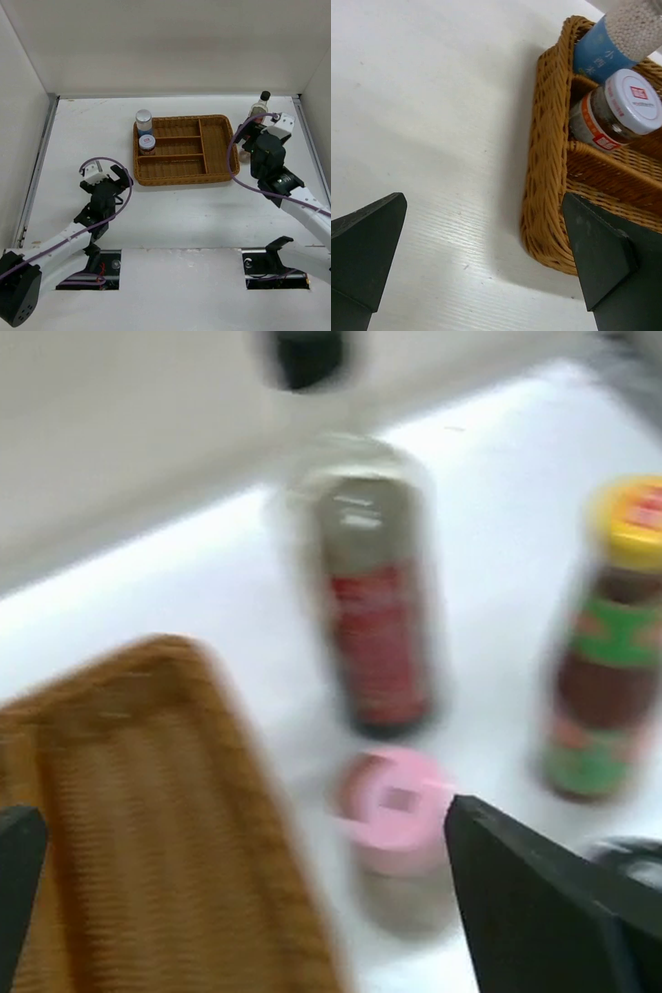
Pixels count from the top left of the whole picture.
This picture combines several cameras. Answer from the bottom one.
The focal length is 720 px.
How far in front of the tool tip does the pink-capped shaker @ (396,808) sit along the gripper's axis, ignoring sideways offset?
Answer:
About 7.7 cm
The pink-capped shaker @ (396,808) is to the right of the end effector, true?
Answer:
Yes
